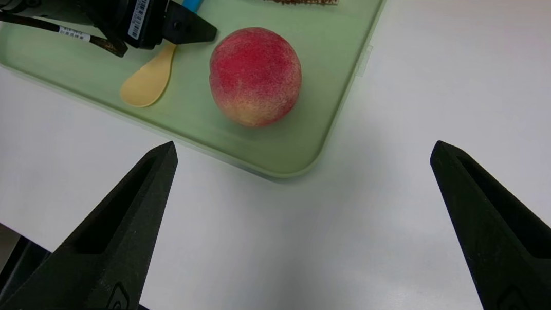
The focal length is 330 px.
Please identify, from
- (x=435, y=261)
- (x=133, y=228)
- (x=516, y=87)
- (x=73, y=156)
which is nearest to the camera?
(x=133, y=228)

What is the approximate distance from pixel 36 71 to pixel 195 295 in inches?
11.52

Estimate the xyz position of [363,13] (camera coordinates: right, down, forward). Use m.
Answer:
(0.079, -0.127, 0.303)

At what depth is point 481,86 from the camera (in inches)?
10.66

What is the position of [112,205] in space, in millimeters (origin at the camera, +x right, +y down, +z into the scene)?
(-42, 13, 86)

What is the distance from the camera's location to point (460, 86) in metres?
0.27

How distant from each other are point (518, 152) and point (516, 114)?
0.03 meters

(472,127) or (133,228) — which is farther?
(472,127)

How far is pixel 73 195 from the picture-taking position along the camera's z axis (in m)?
0.32

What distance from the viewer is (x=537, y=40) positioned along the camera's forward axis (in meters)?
0.27

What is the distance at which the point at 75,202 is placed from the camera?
313 millimetres

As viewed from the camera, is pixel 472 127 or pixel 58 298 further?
pixel 472 127

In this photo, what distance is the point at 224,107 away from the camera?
251mm

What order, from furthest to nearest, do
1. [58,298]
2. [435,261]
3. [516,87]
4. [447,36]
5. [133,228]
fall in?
1. [447,36]
2. [516,87]
3. [435,261]
4. [133,228]
5. [58,298]

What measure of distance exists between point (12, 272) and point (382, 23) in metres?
0.54

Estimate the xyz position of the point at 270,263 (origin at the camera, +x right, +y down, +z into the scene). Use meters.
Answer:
(-0.004, 0.088, 0.267)

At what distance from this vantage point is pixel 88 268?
68mm

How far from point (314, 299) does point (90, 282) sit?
0.22m

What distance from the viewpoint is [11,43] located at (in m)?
0.37

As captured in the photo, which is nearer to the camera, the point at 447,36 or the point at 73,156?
the point at 447,36

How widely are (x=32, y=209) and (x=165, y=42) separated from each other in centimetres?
20.8

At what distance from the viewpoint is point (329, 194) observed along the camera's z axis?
27.2 cm

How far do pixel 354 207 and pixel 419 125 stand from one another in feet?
0.28
